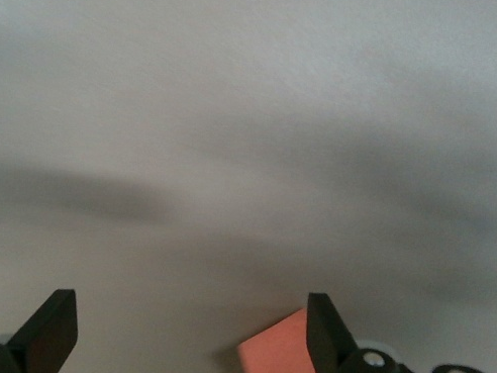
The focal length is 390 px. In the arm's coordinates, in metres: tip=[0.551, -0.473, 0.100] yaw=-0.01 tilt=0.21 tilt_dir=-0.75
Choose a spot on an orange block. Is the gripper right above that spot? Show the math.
Orange block: at (277, 367)
Going straight down, the gripper lands at: (177, 224)
Error right in the image ~ 0.061 m
Error up in the image ~ -0.093 m
Image right, in the arm's axes = (cos(yaw), sin(yaw)) = (cos(-0.01), sin(-0.01)) = (1.000, -0.010)
Image up, in the arm's axes = (-sin(yaw), cos(yaw)) = (0.010, 1.000)
Move = error right * image right + error up * image up = 0.061 * (1.000, -0.010) + (-0.093) * (0.010, 1.000) = (0.060, -0.094) m
Goal = tip + move = (0.551, -0.473) + (0.060, -0.094) = (0.611, -0.567) m
Length of the move = sqrt(0.060**2 + (-0.094)**2) = 0.112 m
Lined up (within 0.02 m)? 0.112 >= 0.02, so no
